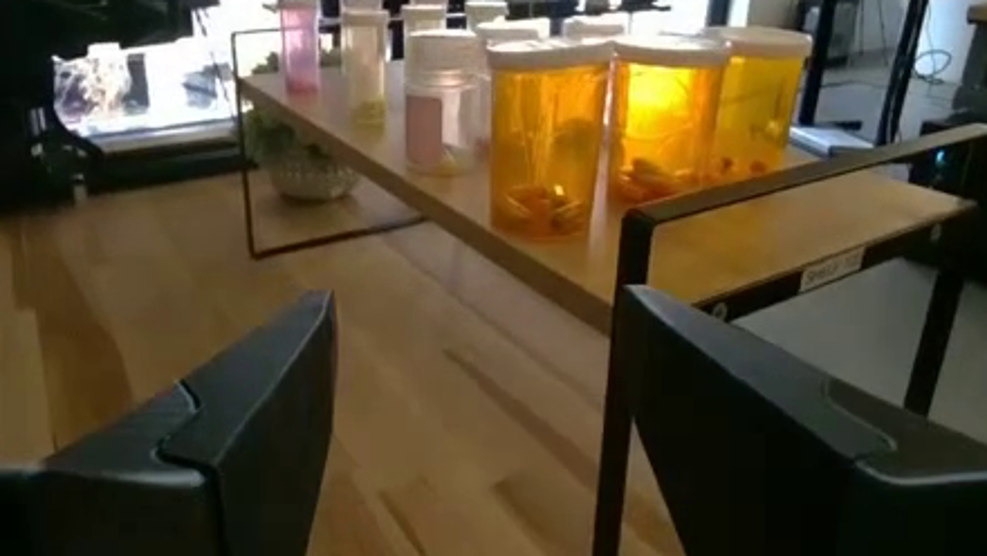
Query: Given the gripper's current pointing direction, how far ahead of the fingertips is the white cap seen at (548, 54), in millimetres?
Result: 145 mm
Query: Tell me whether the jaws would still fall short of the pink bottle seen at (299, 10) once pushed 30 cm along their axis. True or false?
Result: true
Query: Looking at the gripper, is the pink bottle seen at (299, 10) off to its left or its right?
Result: left
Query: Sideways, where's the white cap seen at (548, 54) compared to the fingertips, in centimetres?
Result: right 3.2 cm
